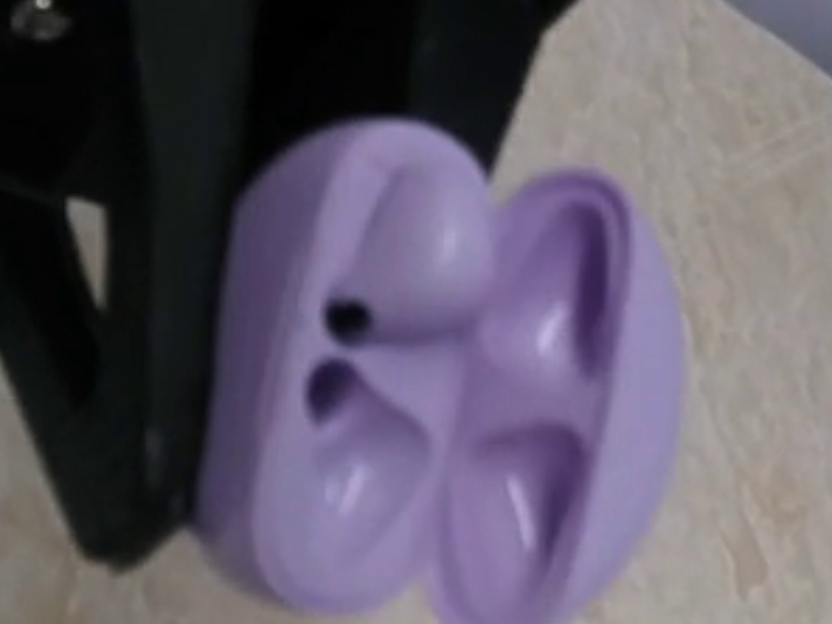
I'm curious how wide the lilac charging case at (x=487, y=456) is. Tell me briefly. Around 45mm across.
